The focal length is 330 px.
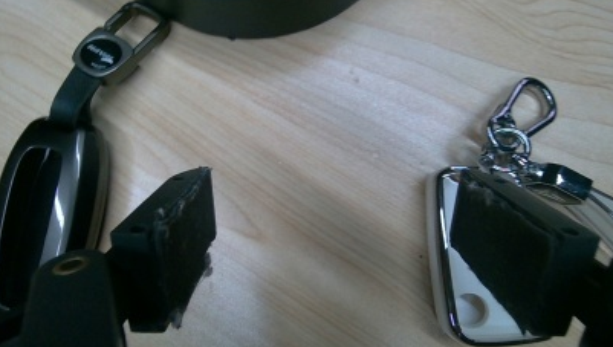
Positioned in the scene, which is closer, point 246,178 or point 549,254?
point 549,254

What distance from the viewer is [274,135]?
0.478 feet

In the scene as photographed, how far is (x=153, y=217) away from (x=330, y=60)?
108 millimetres

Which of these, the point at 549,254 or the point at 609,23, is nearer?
the point at 549,254

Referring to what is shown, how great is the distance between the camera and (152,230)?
0.213 ft

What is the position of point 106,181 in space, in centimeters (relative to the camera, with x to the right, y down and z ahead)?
(-8.6, 0.3, 14.2)

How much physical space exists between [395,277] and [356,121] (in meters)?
0.068

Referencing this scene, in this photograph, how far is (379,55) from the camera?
0.148 meters

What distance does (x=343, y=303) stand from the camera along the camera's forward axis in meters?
0.136

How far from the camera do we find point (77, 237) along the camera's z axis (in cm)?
13.0

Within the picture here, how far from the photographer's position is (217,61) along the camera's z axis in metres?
0.151

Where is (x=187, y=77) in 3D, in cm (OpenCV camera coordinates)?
(-5.4, -4.4, 15.1)

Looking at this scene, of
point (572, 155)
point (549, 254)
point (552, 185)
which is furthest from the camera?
point (572, 155)

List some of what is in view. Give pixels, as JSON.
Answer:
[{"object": "silver clasp", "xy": [518, 119]}]

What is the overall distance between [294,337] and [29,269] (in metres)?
0.106

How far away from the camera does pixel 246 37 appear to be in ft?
0.486

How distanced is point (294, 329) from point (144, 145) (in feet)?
0.335

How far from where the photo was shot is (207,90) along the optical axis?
149mm
